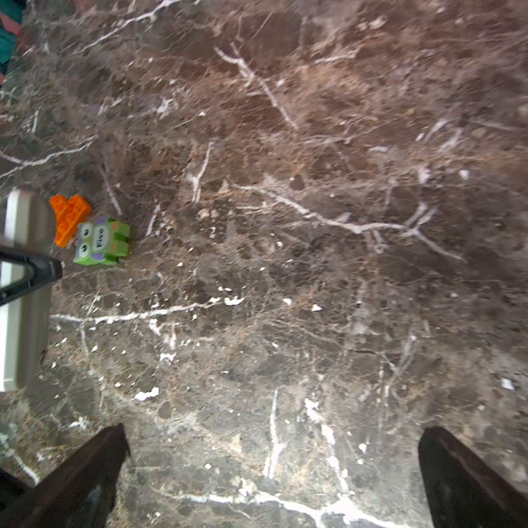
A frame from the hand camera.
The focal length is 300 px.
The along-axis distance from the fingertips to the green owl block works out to 0.279 m.
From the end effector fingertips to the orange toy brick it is 0.422 m.
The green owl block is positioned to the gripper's left.
